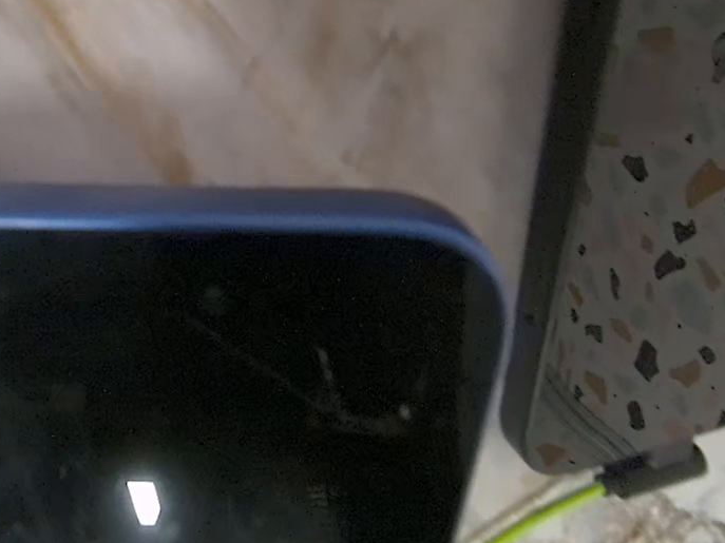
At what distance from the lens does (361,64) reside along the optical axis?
9.5 cm

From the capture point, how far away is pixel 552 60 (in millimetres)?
109

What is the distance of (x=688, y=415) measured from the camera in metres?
0.156

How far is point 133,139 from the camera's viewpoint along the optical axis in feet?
0.277

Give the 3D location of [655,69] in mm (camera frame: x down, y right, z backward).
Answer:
(-26, 37, -110)

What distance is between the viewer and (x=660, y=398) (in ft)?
0.492

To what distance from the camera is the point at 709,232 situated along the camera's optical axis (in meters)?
0.131

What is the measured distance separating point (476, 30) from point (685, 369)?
0.076 metres

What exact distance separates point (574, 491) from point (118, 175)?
119mm

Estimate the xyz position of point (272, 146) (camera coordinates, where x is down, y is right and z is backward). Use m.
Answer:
(-0.016, -0.012, -0.095)

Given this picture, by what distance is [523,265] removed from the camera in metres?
0.127

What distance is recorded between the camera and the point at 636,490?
16.6cm

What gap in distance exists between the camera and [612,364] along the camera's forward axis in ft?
0.460

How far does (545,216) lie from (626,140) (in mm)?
15

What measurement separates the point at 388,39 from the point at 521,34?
2.0 centimetres

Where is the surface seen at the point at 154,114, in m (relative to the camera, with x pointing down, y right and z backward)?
(-0.018, -0.026, -0.084)
